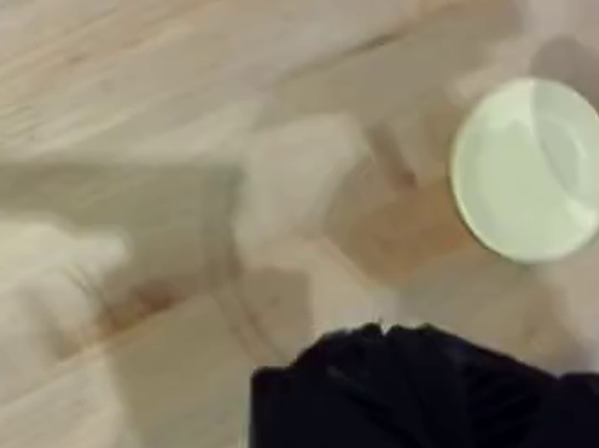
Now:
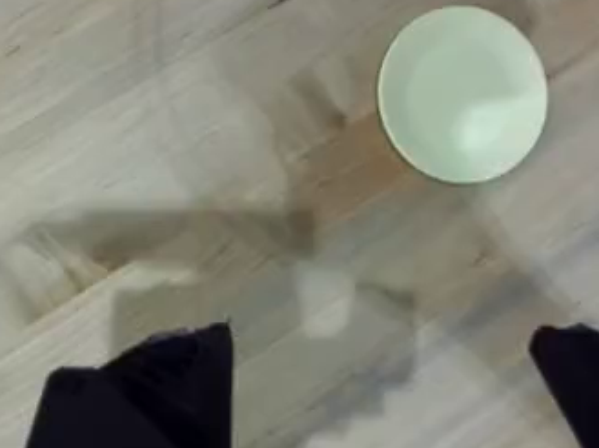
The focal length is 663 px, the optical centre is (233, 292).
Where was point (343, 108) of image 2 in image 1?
[415, 168]
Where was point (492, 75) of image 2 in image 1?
[565, 154]
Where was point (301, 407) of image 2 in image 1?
out of view
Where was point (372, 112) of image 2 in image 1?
[442, 176]
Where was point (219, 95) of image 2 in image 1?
[292, 137]
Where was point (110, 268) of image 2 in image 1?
[151, 310]
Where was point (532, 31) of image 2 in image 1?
out of view
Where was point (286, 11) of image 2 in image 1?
[372, 57]
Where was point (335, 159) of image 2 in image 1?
[401, 220]
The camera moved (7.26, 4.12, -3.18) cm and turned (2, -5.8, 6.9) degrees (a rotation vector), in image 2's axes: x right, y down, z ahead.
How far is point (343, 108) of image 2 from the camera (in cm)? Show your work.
Same point in image 1: (415, 168)
Lens distortion: small
Without the rotation = (415, 168) rotated by (-2, 5.8, -6.9) degrees = (472, 163)
Disparity in x = 472 − 343 = 129 px
Pixels from centre = 472 − 233 = 239 px
Depth = (focal length × move right − pixels from centre × move ahead) ÷ disparity = (663 × 7.26 − 239 × (-3.18)) ÷ 129 = (4813.38 − (-760.02)) ÷ 129 = 5573.4 ÷ 129 = 43.2 cm
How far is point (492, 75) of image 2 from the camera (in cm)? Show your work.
Same point in image 1: (565, 154)
Lens distortion: small
Without the rotation = (565, 154) rotated by (-2, 5.8, -6.9) degrees = (631, 126)
Disparity in x = 631 − 492 = 139 px
Pixels from centre = 631 − 233 = 398 px
Depth = (focal length × move right − pixels from centre × move ahead) ÷ disparity = (663 × 7.26 − 398 × (-3.18)) ÷ 139 = (4813.38 − (-1265.64)) ÷ 139 = 6079.02 ÷ 139 = 43.7 cm
